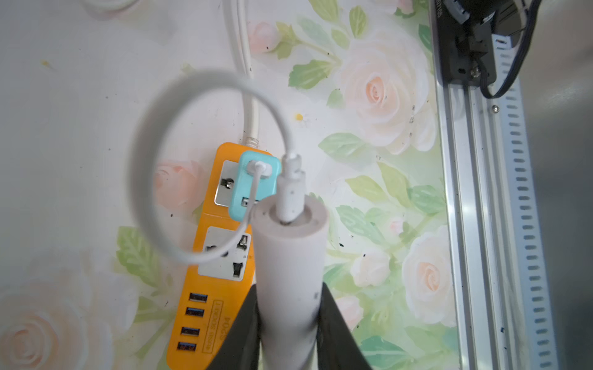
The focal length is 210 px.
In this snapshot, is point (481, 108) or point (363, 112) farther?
point (481, 108)

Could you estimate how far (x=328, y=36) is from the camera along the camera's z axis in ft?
0.77

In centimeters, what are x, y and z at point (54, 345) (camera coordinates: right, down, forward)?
(-18.2, 12.1, 16.0)

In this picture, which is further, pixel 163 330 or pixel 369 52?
pixel 369 52

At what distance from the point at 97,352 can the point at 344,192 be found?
0.24 m

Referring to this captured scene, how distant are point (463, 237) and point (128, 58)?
38.9 cm

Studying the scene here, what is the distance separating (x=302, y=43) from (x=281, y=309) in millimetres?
239

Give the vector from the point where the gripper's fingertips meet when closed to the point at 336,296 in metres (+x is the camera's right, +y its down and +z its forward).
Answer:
(0.045, 0.057, 0.107)

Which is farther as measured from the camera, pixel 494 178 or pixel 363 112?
pixel 494 178

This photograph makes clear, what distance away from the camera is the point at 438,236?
0.757ft

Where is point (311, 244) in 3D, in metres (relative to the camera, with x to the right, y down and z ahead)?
(0.007, 0.019, 0.065)

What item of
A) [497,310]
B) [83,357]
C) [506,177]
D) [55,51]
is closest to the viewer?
[83,357]

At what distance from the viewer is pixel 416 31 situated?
257mm

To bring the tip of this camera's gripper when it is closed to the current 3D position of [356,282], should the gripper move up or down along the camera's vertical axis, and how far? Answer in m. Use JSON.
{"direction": "down", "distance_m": 0.047}

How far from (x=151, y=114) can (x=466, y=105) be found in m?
0.35

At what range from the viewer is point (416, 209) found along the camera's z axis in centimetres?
22.9

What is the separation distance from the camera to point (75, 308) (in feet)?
0.54

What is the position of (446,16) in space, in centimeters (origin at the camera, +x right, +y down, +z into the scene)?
(19.4, -18.9, 25.7)

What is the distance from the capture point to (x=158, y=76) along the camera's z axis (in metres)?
0.20

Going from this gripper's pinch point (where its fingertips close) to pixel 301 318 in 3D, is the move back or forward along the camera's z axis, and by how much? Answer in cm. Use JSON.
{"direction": "back", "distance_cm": 2.1}

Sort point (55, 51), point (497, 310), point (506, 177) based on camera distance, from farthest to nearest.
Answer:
point (506, 177)
point (497, 310)
point (55, 51)

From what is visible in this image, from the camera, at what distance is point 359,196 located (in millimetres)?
218

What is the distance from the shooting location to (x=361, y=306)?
0.675 feet

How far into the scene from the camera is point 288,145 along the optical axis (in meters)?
0.20

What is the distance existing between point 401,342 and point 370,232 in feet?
0.35

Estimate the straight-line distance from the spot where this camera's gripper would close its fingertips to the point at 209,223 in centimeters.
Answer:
9.2

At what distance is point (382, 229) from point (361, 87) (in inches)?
5.85
